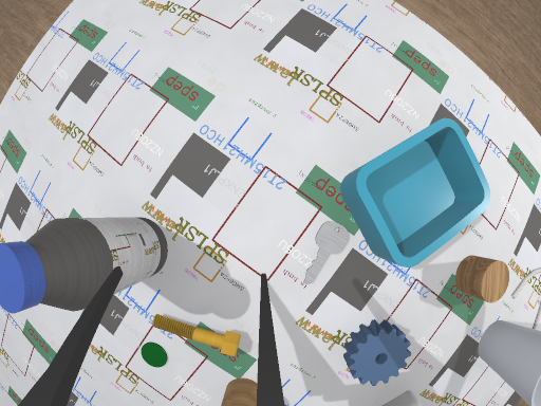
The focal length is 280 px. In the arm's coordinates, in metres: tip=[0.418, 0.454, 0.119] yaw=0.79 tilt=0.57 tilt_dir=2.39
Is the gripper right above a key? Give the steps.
Key: at (327, 246)
Spot straight below the gripper: (228, 246)
Offset right in the picture ~ 0.075 m
Offset up in the picture ~ 0.001 m
Picture right, in the arm's axes = (cos(yaw), sin(yaw)) = (cos(0.79), sin(0.79)) = (0.704, 0.710)
Picture up, in the arm's axes = (-sin(yaw), cos(yaw)) = (-0.710, 0.704)
Move = offset right * picture right + offset up * picture up = 0.075 * (0.704, 0.710) + 0.001 * (-0.710, 0.704) = (0.052, 0.054) m
New position = tip + move = (0.418, 0.454) + (0.052, 0.054) = (0.470, 0.508) m
Length of the move = sqrt(0.052**2 + 0.054**2) = 0.075 m
Lined up (within 0.02 m)? 0.075 >= 0.02, so no
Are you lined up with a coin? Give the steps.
Coin: at (153, 354)
Spot straight below the gripper: (228, 246)
Offset right in the picture ~ -0.070 m
Offset up in the picture ~ -0.101 m
Picture right, in the arm's axes = (cos(yaw), sin(yaw)) = (cos(0.79), sin(0.79)) = (0.704, 0.710)
Picture up, in the arm's axes = (-sin(yaw), cos(yaw)) = (-0.710, 0.704)
Move = offset right * picture right + offset up * picture up = -0.070 * (0.704, 0.710) + (-0.101) * (-0.710, 0.704) = (0.022, -0.121) m
New position = tip + move = (0.418, 0.454) + (0.022, -0.121) = (0.440, 0.333) m
Length of the move = sqrt(0.022**2 + (-0.121)**2) = 0.123 m
Lined up (within 0.02 m)? 0.123 >= 0.02, so no
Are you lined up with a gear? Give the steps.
Gear: at (373, 347)
Spot straight below the gripper: (228, 246)
Offset right in the picture ~ 0.111 m
Offset up in the picture ~ -0.077 m
Picture right, in the arm's axes = (cos(yaw), sin(yaw)) = (cos(0.79), sin(0.79)) = (0.704, 0.710)
Picture up, in the arm's axes = (-sin(yaw), cos(yaw)) = (-0.710, 0.704)
Move = offset right * picture right + offset up * picture up = 0.111 * (0.704, 0.710) + (-0.077) * (-0.710, 0.704) = (0.133, 0.025) m
New position = tip + move = (0.418, 0.454) + (0.133, 0.025) = (0.551, 0.479) m
Length of the move = sqrt(0.133**2 + 0.025**2) = 0.135 m
Lined up (within 0.02 m)? 0.135 >= 0.02, so no
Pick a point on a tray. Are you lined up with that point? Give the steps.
Tray: at (417, 194)
Spot straight below the gripper: (228, 246)
Offset right in the picture ~ 0.152 m
Offset up in the picture ~ 0.041 m
Picture right, in the arm's axes = (cos(yaw), sin(yaw)) = (cos(0.79), sin(0.79)) = (0.704, 0.710)
Picture up, in the arm's axes = (-sin(yaw), cos(yaw)) = (-0.710, 0.704)
Move = offset right * picture right + offset up * picture up = 0.152 * (0.704, 0.710) + 0.041 * (-0.710, 0.704) = (0.078, 0.137) m
New position = tip + move = (0.418, 0.454) + (0.078, 0.137) = (0.496, 0.591) m
Length of the move = sqrt(0.078**2 + 0.137**2) = 0.158 m
Lined up (within 0.02 m)? 0.158 >= 0.02, so no
